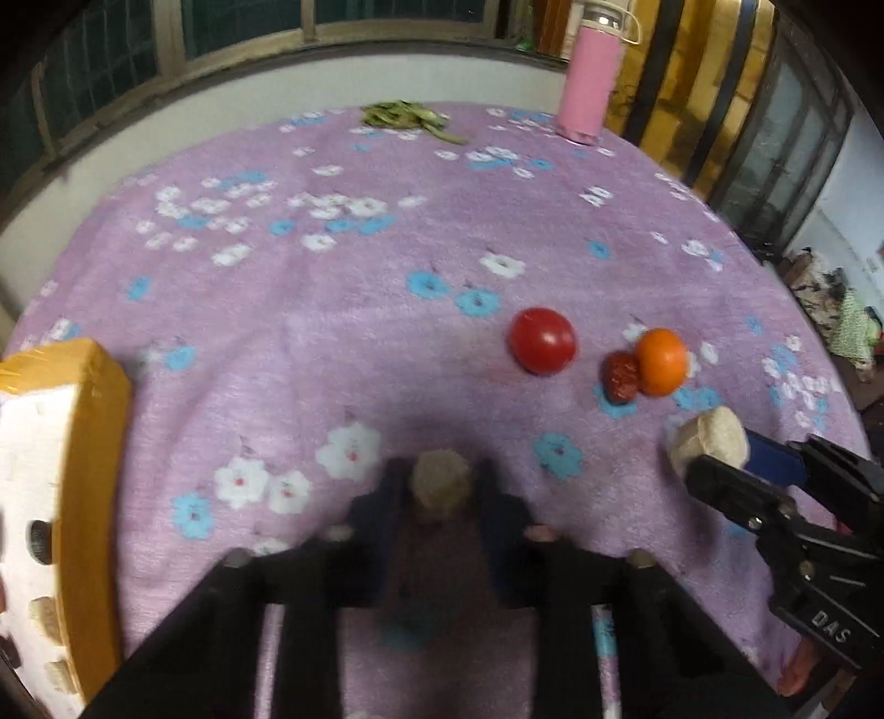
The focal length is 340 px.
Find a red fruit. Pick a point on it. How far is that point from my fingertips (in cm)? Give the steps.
Where the fingertips would meet: pixel (436, 468), depth: about 13.1 cm
Red fruit: pixel (541, 335), depth: about 13.8 cm
Ahead = object depth - fingertip depth = 13.8 - 13.1 = 0.7 cm
Right of the fingertips: about 4.5 cm
Down from the fingertips: about -5.3 cm
Total distance = sqrt(ahead^2 + right^2 + down^2) = sqrt(0.7^2 + 4.5^2 + (-5.3)^2) = 7.0 cm
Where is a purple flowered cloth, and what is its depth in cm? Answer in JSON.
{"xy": [308, 290], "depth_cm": 17.3}
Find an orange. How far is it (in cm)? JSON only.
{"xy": [661, 353], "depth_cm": 13.5}
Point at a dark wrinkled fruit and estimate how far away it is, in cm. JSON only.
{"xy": [621, 368], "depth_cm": 14.6}
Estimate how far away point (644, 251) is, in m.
0.228
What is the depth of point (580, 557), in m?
0.068
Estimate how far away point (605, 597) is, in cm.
6.3
